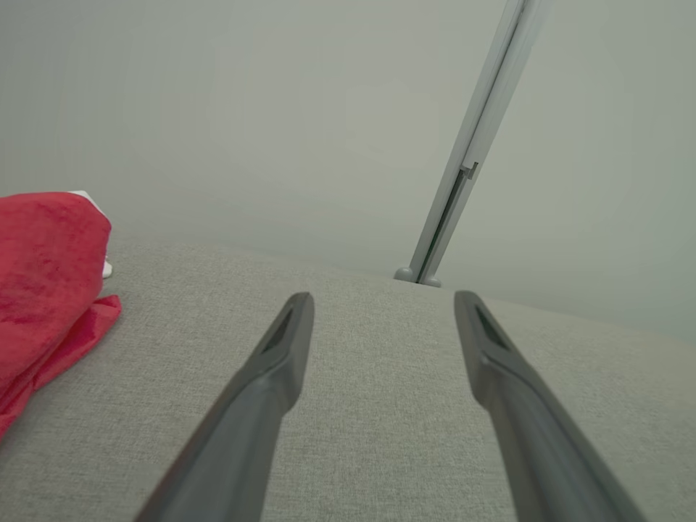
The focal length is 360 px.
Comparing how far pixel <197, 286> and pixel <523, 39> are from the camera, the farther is pixel <523, 39>.
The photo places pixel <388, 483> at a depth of 0.21 meters.
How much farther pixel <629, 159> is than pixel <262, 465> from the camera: 0.59 meters.
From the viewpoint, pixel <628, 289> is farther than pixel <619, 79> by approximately 0.21 meters.
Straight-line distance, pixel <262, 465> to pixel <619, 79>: 0.83 meters.
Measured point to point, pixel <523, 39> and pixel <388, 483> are 0.70 meters apart.
